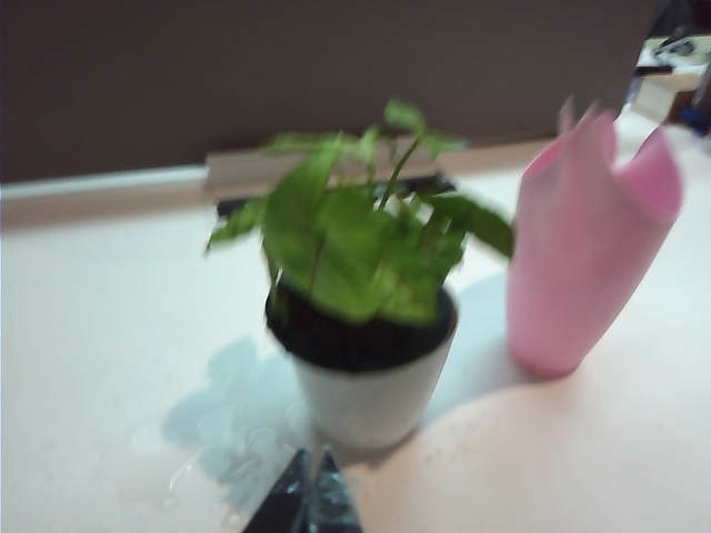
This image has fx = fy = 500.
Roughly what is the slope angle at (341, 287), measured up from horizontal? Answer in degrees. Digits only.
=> 89
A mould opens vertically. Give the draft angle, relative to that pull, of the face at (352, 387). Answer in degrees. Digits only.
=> 13
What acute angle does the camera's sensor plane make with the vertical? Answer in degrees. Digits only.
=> 36
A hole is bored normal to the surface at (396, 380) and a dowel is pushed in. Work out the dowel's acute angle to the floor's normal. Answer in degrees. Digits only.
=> 80
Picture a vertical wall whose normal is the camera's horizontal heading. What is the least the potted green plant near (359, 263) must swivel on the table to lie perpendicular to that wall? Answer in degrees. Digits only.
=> 10
